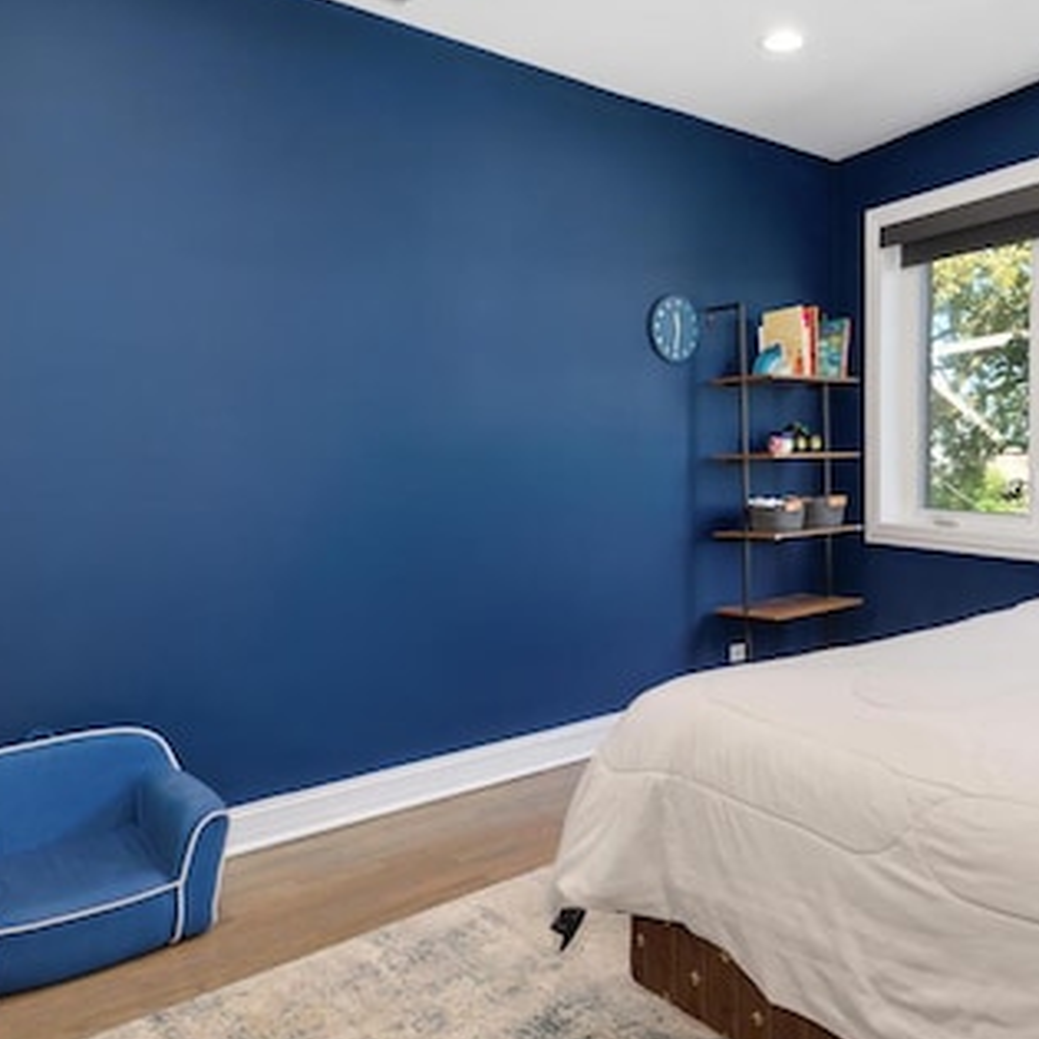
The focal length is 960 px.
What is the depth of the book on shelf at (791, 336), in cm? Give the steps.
Edge pixels: (792, 304), (792, 378)
Real size ≈ 31.3 cm
Size in the image = 378 - 304 = 74 px
Depth = focal length * real size / size in the image = 960 * 31.3 / 74 = 406.1 cm
